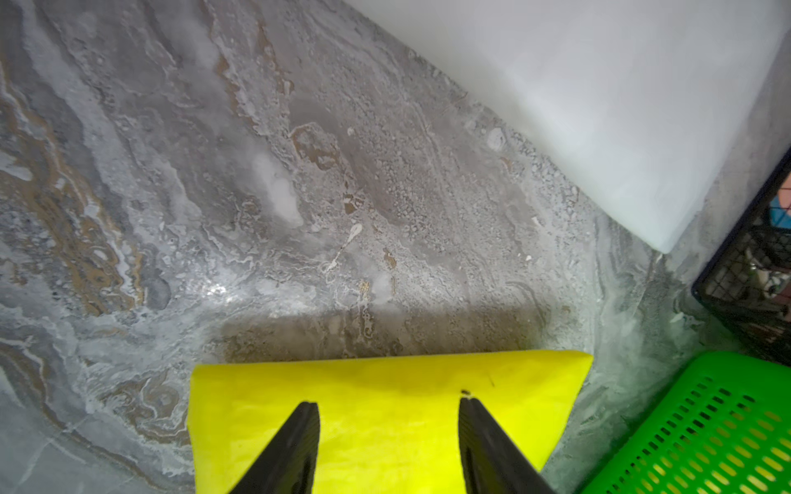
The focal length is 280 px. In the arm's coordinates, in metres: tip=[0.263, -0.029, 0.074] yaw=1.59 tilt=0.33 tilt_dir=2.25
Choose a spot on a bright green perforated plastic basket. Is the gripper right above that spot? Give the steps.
Bright green perforated plastic basket: at (712, 441)
Where the gripper would land: (362, 316)
Offset right in the picture ~ 0.247 m
Offset up in the picture ~ -0.109 m
Picture right, in the arm's axes = (cos(yaw), sin(yaw)) = (cos(1.59), sin(1.59)) = (-0.019, 1.000)
Picture up, in the arm's axes = (-sin(yaw), cos(yaw)) = (-1.000, -0.019)
Move = offset right * picture right + offset up * picture up = 0.247 * (-0.019, 1.000) + (-0.109) * (-1.000, -0.019) = (0.104, 0.249) m
New position = tip + move = (0.263, -0.029) + (0.104, 0.249) = (0.367, 0.220) m
Length of the move = sqrt(0.104**2 + 0.249**2) = 0.270 m
Lined up (within 0.02 m)? 0.270 >= 0.02, so no
